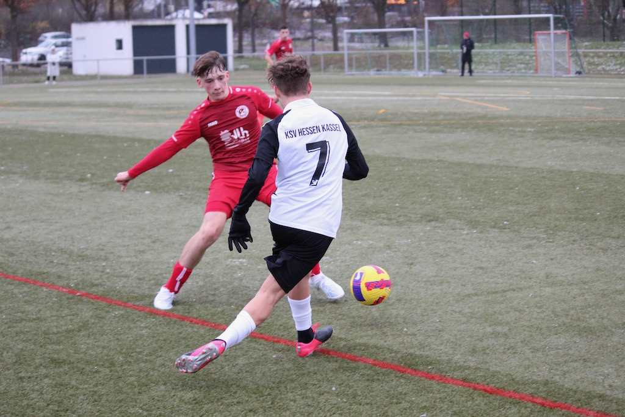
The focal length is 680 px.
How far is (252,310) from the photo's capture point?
3818 mm

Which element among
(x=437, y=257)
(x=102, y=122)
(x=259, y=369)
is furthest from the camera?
(x=102, y=122)

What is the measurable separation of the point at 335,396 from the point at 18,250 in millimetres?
4345

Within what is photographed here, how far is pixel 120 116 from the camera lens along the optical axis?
17938mm

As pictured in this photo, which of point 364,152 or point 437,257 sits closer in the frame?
point 437,257

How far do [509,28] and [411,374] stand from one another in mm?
29474

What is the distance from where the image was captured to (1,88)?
1232 inches

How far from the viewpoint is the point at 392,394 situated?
3.65m

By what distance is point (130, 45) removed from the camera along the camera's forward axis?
41000 mm

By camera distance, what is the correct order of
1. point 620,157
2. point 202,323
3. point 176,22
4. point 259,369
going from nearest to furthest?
1. point 259,369
2. point 202,323
3. point 620,157
4. point 176,22

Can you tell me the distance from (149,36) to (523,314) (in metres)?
39.8

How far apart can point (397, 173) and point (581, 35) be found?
23408mm

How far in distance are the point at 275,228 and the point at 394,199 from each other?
4607mm

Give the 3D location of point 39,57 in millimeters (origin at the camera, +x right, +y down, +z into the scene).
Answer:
(-18001, -9958, 45125)

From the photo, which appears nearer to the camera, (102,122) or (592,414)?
(592,414)

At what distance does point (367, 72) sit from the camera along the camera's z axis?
35.2 meters

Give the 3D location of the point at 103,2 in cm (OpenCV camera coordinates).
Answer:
(-1757, -1734, 5741)

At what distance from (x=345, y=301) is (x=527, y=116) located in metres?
10.4

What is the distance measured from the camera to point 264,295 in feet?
12.6

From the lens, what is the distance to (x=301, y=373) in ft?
13.0

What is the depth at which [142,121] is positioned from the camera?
16.5 meters

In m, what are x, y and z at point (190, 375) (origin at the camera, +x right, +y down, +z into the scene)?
(-0.71, 0.98, 4.01)
